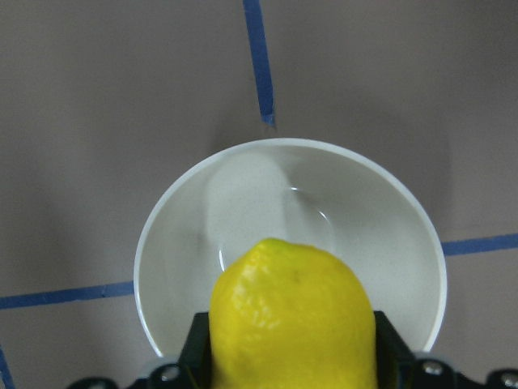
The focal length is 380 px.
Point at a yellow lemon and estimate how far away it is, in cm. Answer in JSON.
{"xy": [292, 324], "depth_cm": 12.7}
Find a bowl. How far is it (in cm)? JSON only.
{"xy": [297, 190], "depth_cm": 24.5}
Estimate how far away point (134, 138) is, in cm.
24.8
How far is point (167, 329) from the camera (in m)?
0.206
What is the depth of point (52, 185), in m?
0.261
